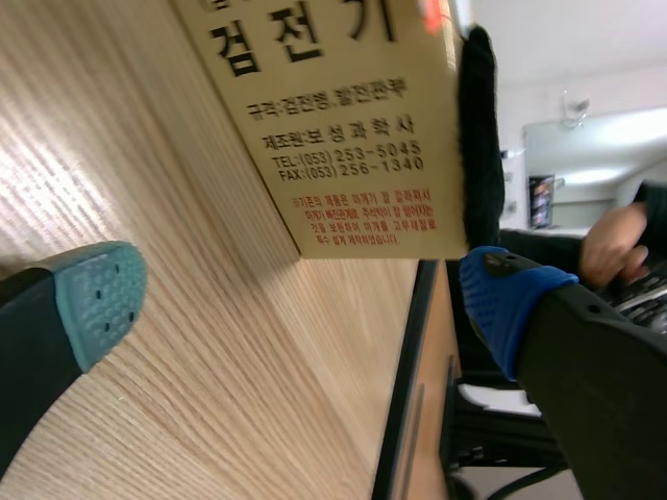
The estimated depth of the surface at x=569, y=336 from the camera is 0.077 m.
The distance between the camera and the surface at x=516, y=172 comes out to 2.341 m.
From the viewpoint of this photo, the surface at x=252, y=293 is 0.219 m away.
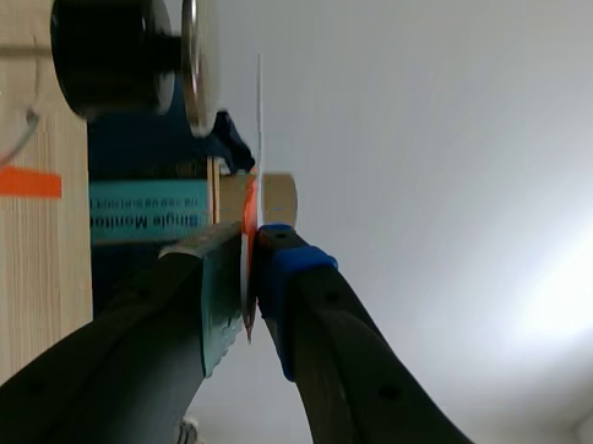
The estimated depth of the surface at x=148, y=83 from the camera is 0.134 m.
The distance between the camera and the surface at x=480, y=420 comes out to 2.218 m.
From the viewpoint of this photo, the surface at x=502, y=433 is 2.314 m away.
